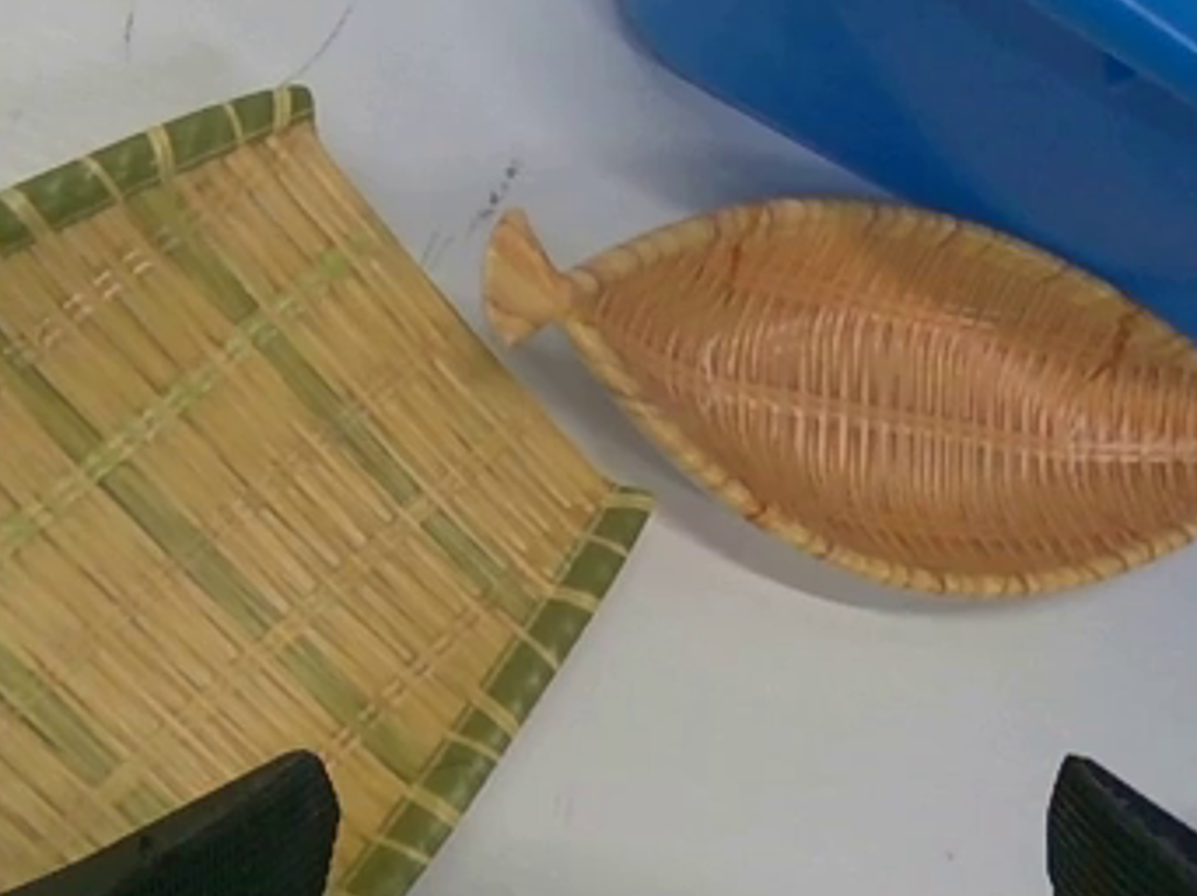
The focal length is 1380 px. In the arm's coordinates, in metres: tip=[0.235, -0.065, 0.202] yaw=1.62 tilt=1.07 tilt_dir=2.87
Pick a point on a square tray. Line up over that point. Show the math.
Square tray: pixel (5, 579)
Going straight down, the gripper lands at: (286, 768)
Error right in the picture: about -0.061 m
Error up in the picture: about 0.038 m
Picture right, in the arm's axes = (cos(yaw), sin(yaw)) = (cos(1.62), sin(1.62)) = (-0.049, 0.999)
Picture up, in the arm's axes = (-sin(yaw), cos(yaw)) = (-0.999, -0.049)
Move = error right * picture right + error up * picture up = -0.061 * (-0.049, 0.999) + 0.038 * (-0.999, -0.049) = (-0.035, -0.063) m
Target = tip + move = (0.235, -0.065) + (-0.035, -0.063) = (0.200, -0.128) m
Distance to move = sqrt((-0.035)^2 + (-0.063)^2) = 0.072 m
Lined up before the move (within 0.02 m)? 0.072 >= 0.02, so no
